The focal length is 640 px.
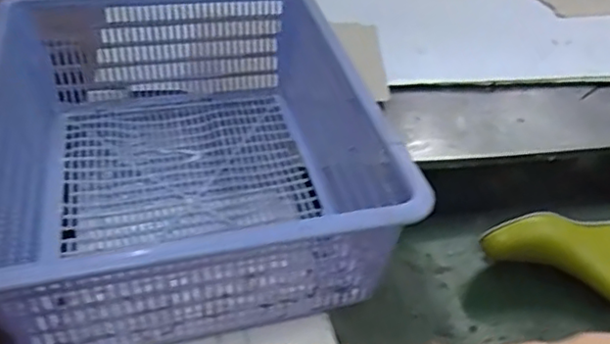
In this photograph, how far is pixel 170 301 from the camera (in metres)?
0.541

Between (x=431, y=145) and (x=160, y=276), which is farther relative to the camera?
(x=431, y=145)

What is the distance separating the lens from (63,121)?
2.802 ft

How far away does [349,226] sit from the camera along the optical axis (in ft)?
1.664

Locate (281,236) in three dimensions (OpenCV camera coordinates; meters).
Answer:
(-0.017, 0.050, 0.499)

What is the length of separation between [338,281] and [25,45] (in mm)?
505

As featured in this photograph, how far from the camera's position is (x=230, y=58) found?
2.925 ft

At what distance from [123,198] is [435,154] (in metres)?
0.405

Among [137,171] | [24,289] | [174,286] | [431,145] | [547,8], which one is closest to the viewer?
[24,289]

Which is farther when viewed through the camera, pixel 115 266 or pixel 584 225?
pixel 584 225

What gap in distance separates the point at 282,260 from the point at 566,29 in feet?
3.208

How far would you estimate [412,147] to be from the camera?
898 mm

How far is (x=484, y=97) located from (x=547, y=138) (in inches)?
5.31

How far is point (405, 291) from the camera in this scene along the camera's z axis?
74.4 cm

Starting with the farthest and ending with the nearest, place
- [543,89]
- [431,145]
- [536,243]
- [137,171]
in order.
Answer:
[543,89] > [431,145] > [137,171] > [536,243]

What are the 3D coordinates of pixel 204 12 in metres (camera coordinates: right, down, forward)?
(-0.130, -0.208, 0.855)

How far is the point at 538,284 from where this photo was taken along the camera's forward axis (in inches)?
29.09

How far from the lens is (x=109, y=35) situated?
2.790ft

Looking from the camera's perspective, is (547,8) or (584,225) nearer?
(584,225)

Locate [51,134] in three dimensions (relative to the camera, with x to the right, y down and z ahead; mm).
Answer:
(-309, -46, 832)

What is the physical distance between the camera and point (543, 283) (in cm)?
73.7

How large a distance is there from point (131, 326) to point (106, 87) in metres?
0.432

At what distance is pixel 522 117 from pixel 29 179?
690mm
